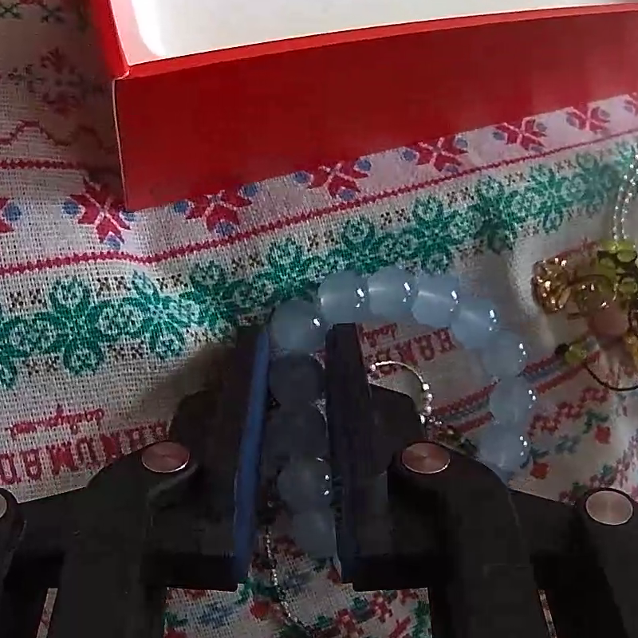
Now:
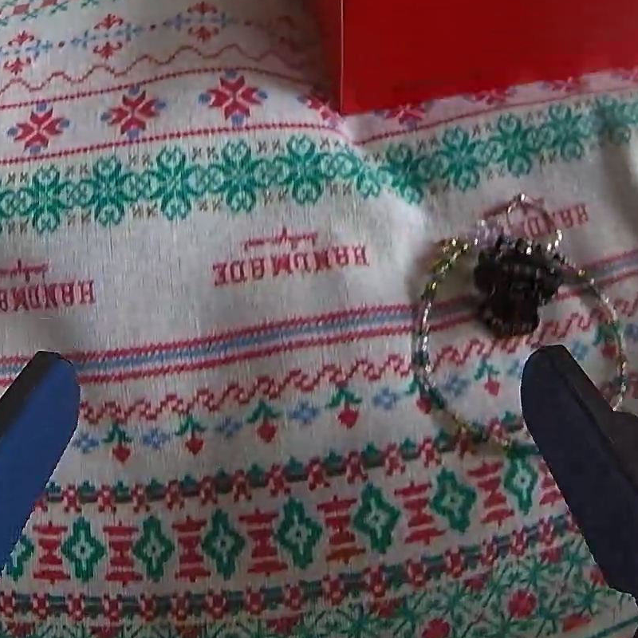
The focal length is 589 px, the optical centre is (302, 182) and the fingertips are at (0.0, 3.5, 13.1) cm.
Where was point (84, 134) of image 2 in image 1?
out of view
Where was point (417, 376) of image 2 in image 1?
[248, 580]
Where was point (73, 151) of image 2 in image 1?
out of view
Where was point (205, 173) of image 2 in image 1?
out of view
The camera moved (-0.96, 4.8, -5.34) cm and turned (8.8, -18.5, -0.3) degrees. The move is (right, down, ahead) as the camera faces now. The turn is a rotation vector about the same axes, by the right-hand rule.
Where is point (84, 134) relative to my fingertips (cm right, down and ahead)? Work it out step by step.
Same point in image 1: out of view, so can't triangulate
Depth ≈ 16.0 cm
Right of the camera ≈ -6.2 cm
Down from the camera ≈ -1.4 cm
From the fingertips = (right, down, depth) - fingertips = (-6.2, -1.4, 16.0) - (0.0, 3.5, 13.1) = (-6.2, -4.9, 2.9) cm
Between the fingers? no
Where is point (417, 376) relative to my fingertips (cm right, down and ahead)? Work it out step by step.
Same point in image 1: (248, 580)
Lens distortion: too large to triangulate
Depth ≈ 14.0 cm
Right of the camera ≈ 2.9 cm
Down from the camera ≈ 4.9 cm
From the fingertips = (right, down, depth) - fingertips = (2.9, 4.9, 14.0) - (0.0, 3.5, 13.1) = (2.9, 1.4, 0.9) cm
Between the fingers? maybe
